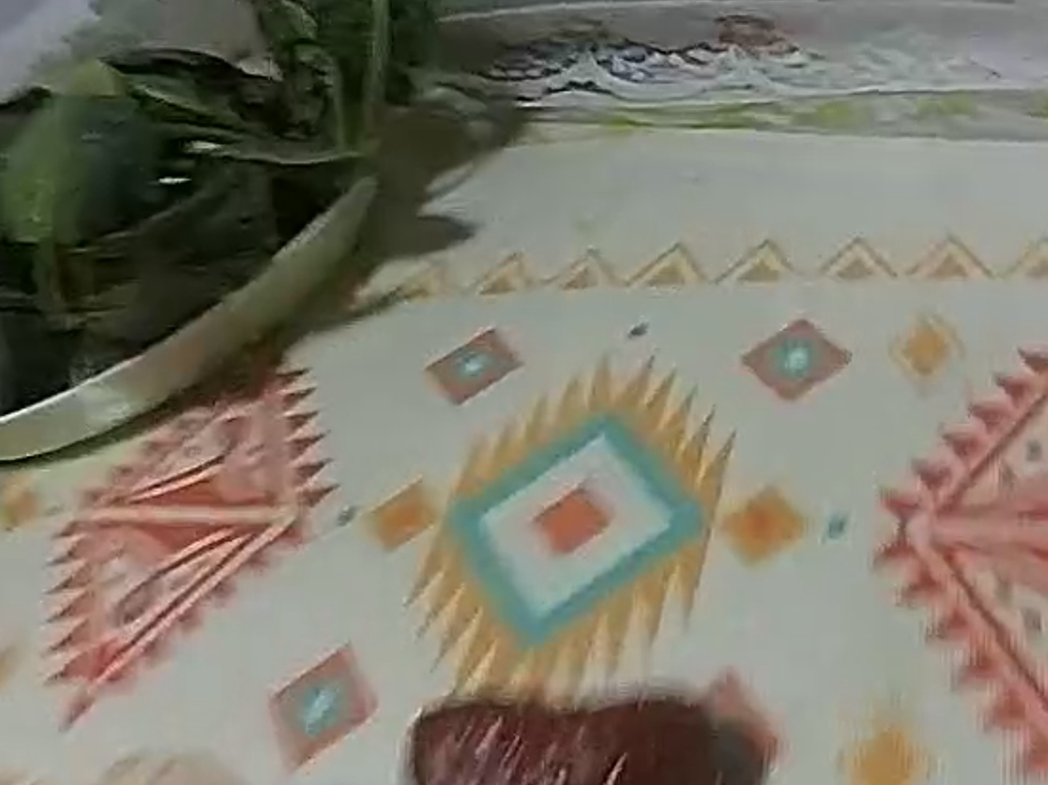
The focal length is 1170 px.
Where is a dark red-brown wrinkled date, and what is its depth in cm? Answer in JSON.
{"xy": [524, 784], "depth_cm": 15.3}
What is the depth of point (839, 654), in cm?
18.0
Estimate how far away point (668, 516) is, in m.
0.209
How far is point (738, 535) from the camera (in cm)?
20.2
